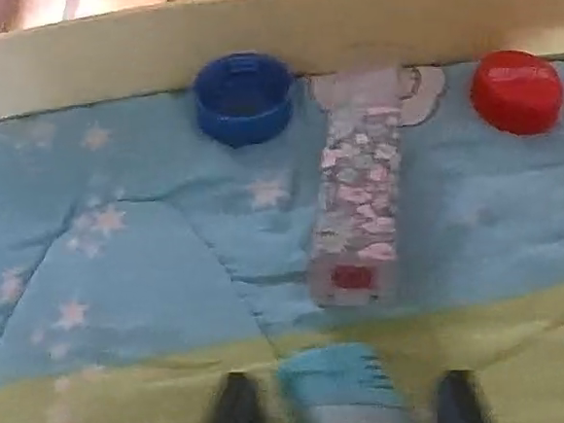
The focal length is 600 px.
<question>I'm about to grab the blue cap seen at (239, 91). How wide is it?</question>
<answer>approximately 0.029 meters</answer>
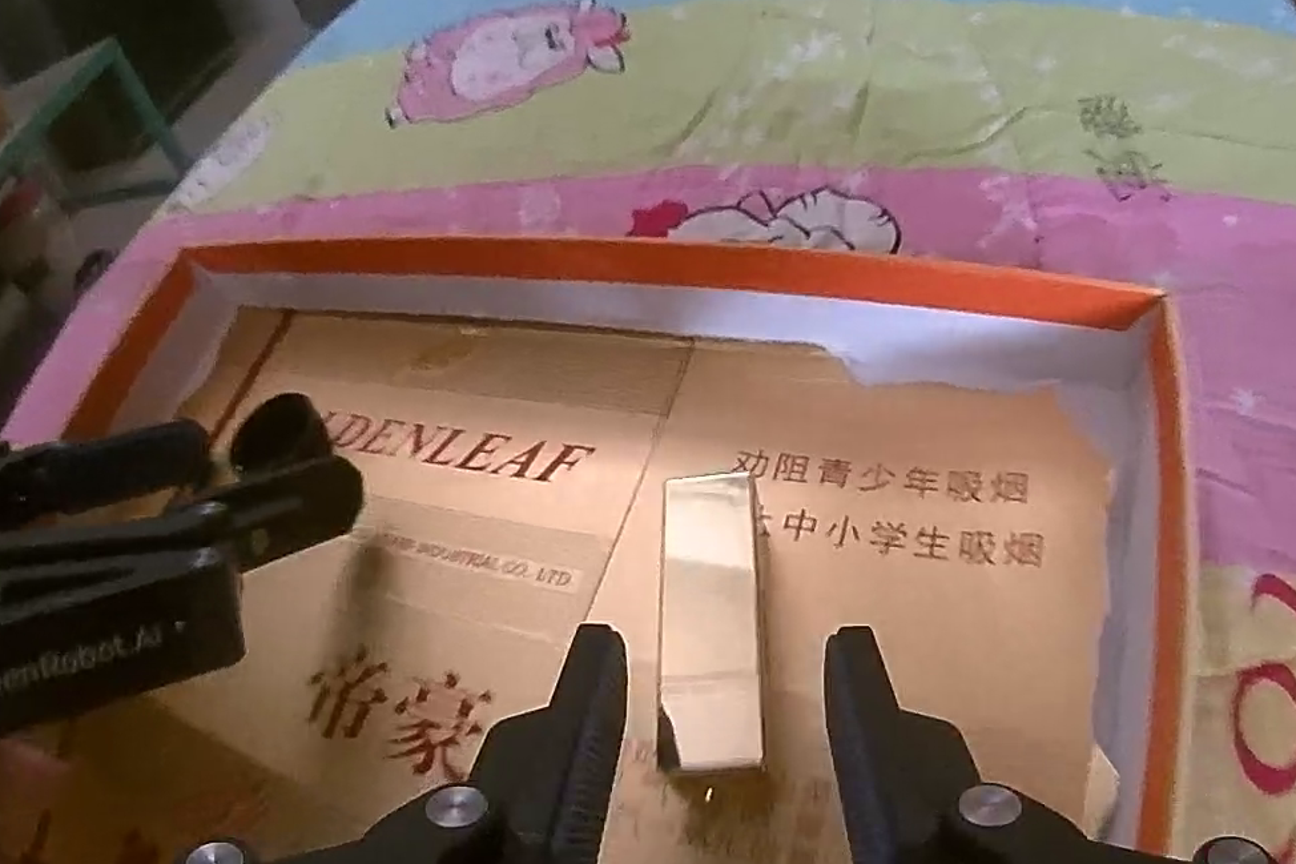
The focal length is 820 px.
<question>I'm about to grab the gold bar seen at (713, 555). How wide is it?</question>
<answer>approximately 0.018 meters</answer>
